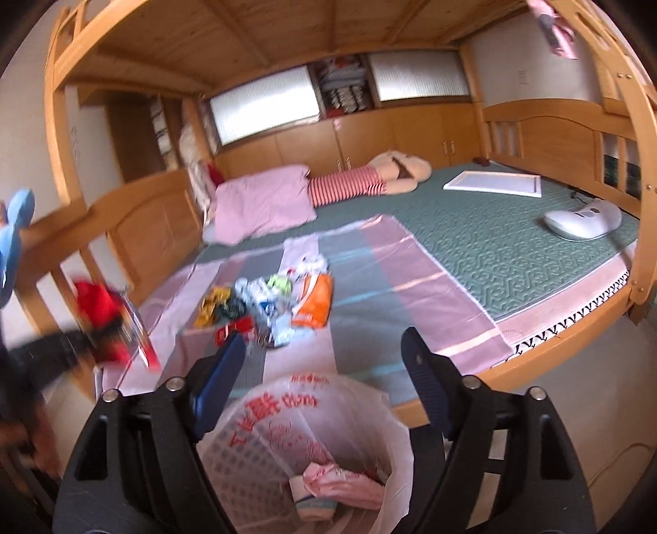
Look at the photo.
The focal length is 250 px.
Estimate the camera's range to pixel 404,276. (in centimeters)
About 57.0 centimeters.
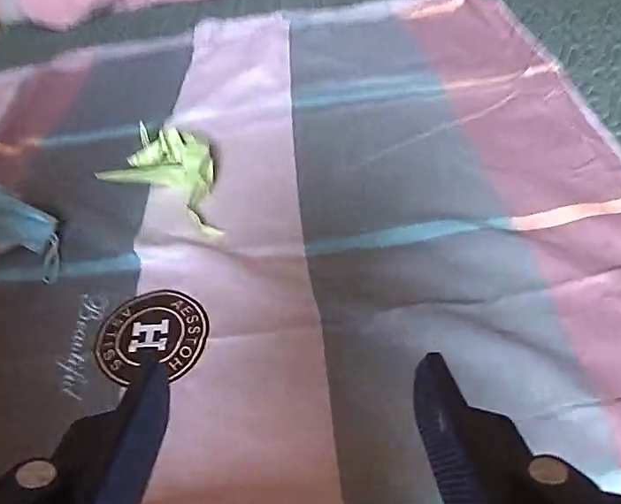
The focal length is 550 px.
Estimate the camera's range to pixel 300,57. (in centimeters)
About 61.0 centimeters.
